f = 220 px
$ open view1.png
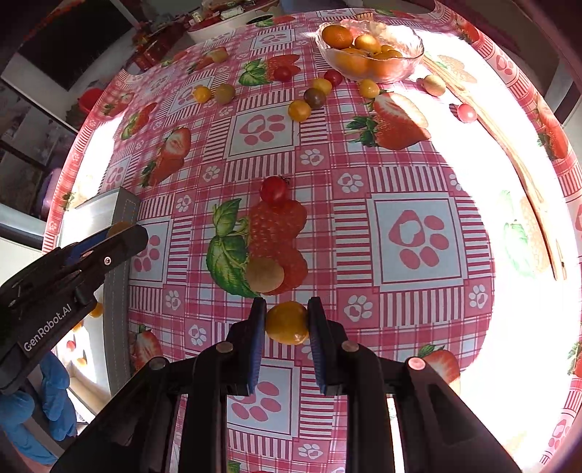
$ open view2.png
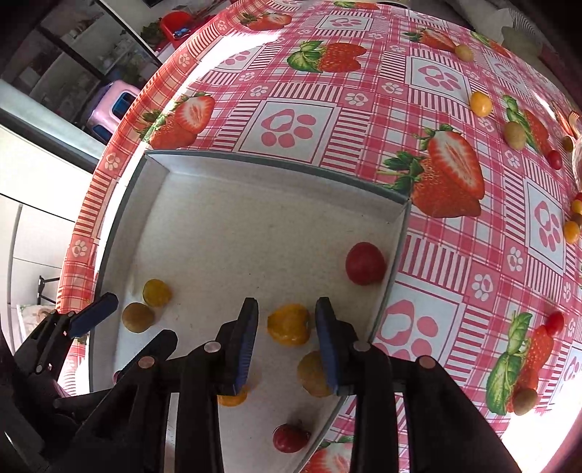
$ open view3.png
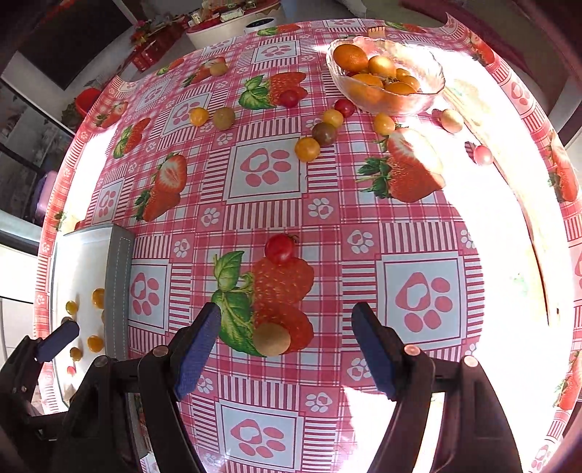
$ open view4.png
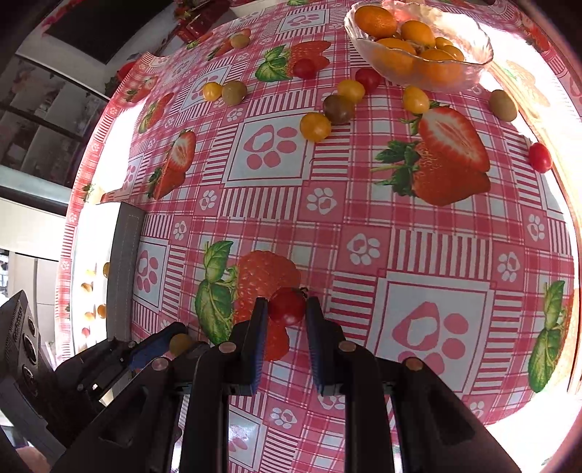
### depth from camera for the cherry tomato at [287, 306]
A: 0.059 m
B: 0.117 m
B

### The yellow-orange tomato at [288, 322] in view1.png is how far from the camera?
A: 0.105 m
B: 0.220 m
A

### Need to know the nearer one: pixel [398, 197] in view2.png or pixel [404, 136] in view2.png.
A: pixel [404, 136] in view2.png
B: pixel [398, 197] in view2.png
B

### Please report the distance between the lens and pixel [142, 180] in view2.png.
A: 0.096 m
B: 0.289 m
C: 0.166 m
C

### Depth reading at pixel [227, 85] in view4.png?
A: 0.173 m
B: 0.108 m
A

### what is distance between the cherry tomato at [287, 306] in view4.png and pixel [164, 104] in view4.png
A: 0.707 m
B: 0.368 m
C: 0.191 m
B

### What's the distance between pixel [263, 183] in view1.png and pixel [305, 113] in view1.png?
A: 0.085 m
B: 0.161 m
A

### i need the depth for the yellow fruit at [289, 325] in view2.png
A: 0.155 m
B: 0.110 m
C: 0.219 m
B

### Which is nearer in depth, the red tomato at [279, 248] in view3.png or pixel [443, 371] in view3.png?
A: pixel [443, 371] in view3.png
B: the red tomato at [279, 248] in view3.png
A

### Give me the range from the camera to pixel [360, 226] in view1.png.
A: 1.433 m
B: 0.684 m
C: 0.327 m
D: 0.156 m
D

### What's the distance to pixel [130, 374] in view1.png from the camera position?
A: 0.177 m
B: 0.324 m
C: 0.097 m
A

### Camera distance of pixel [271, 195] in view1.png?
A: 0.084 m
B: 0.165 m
B

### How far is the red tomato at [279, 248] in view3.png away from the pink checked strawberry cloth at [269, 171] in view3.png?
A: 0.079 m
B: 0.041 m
A

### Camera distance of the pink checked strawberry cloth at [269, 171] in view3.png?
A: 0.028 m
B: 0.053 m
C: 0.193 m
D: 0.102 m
C

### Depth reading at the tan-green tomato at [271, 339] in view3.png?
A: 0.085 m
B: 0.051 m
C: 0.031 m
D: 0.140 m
D

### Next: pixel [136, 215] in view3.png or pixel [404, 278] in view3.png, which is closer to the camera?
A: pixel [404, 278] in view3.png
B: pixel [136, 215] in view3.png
A

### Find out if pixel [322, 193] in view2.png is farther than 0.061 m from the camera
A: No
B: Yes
B

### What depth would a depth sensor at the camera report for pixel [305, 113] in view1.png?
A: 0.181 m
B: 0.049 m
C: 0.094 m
A

